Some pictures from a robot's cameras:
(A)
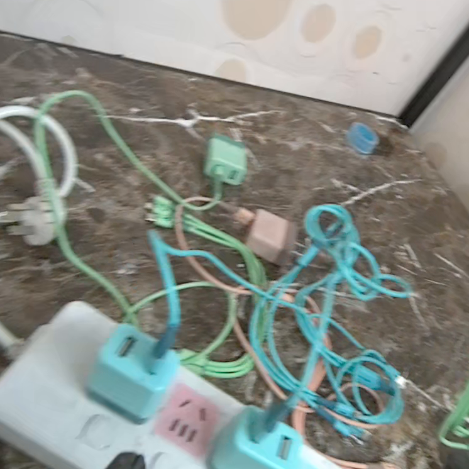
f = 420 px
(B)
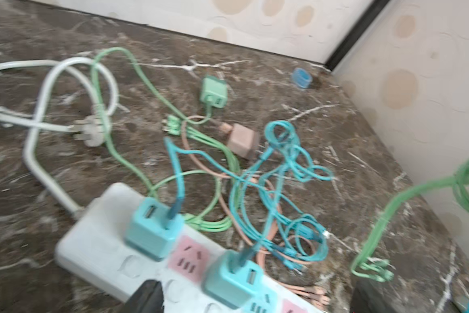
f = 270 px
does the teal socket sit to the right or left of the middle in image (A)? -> Left
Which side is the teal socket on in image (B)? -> Left
